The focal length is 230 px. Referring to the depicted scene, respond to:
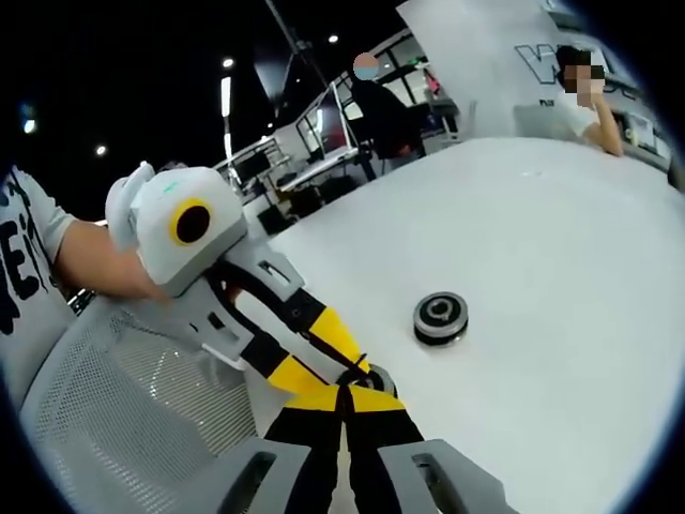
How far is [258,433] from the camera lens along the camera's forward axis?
139mm

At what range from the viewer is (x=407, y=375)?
5.59 inches

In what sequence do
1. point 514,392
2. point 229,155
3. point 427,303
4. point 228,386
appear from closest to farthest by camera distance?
point 514,392 → point 427,303 → point 228,386 → point 229,155

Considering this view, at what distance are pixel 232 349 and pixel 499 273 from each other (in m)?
0.222

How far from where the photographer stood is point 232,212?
0.406ft

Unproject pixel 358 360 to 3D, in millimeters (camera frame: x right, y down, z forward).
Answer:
(8, 55, 133)

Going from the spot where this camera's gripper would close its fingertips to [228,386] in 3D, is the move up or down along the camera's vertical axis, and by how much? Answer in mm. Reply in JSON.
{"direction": "down", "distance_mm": 55}

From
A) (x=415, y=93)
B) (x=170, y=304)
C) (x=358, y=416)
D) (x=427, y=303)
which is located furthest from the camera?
(x=415, y=93)

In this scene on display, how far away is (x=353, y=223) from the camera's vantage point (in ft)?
1.353

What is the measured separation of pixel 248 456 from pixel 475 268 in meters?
0.223

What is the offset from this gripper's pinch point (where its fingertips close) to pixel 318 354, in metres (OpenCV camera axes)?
(-0.028, 0.012, 0.065)

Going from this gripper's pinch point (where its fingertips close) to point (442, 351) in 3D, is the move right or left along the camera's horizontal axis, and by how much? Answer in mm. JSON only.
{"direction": "right", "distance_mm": 66}

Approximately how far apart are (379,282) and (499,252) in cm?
13.5

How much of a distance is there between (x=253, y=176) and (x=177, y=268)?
3293 mm

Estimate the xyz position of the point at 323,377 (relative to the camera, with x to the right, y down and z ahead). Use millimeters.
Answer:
(-17, 84, 167)

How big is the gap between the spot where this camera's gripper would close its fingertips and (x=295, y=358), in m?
0.035

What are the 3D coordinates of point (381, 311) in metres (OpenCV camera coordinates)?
(0.033, 0.036, 0.204)

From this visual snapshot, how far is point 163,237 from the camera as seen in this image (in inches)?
3.49

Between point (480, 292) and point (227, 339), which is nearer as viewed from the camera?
point (227, 339)

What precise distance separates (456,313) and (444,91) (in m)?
2.547

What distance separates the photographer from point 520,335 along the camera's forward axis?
0.122 metres

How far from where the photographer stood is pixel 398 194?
457 mm

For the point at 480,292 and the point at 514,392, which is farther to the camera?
the point at 480,292

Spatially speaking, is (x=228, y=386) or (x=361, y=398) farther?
(x=228, y=386)

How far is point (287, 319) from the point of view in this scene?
135mm

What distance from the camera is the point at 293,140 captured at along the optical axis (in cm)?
409.9

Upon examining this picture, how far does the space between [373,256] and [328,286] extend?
69mm
